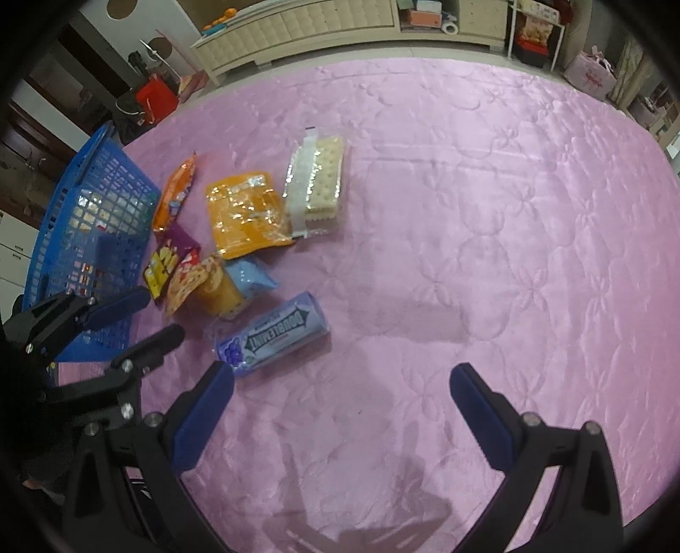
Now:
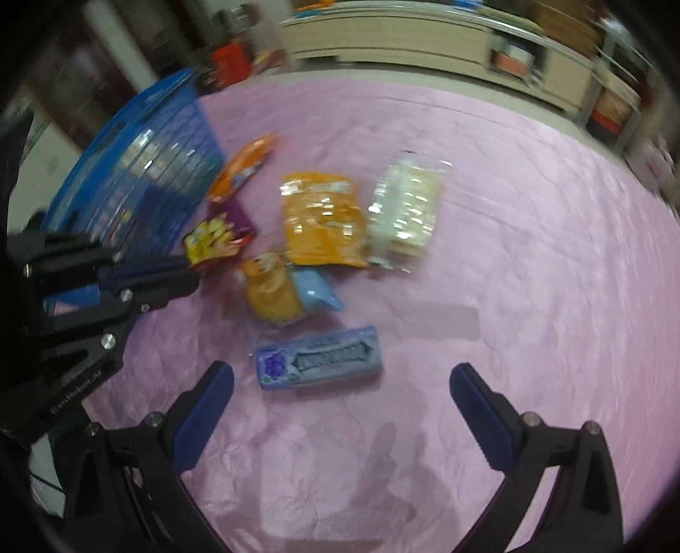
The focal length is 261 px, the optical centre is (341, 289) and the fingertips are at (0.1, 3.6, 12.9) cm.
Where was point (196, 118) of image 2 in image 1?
[124, 165]
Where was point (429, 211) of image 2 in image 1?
[335, 173]
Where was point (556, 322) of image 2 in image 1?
[501, 238]
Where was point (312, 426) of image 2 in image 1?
[284, 402]
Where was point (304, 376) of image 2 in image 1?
[258, 356]
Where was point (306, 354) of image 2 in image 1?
[254, 335]
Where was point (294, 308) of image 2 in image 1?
[235, 298]
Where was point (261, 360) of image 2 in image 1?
[221, 353]
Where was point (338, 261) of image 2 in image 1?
[266, 245]
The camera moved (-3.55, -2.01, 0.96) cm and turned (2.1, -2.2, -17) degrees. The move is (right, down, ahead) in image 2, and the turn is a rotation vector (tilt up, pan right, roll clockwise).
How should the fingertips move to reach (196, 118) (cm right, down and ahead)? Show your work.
Same point in image 1: (124, 165)
Lens distortion: too large to triangulate
Depth by eye ≈ 18.6 cm
Right of the camera ≈ -14.2 cm
Down from the camera ≈ -16.7 cm
Offset = (right, down, depth) − fingertips = (-14.2, -16.7, 18.6) − (0.1, 3.6, 12.9) = (-14.3, -20.3, 5.7) cm
Between the fingers? no
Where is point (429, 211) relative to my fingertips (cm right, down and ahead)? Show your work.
Same point in image 1: (335, 173)
Lens distortion: too large to triangulate
Depth by eye ≈ 17.8 cm
Right of the camera ≈ 6.5 cm
Down from the camera ≈ -5.7 cm
Offset = (right, down, depth) − fingertips = (6.5, -5.7, 17.8) − (0.1, 3.6, 12.9) = (6.4, -9.3, 4.9) cm
Between the fingers? no
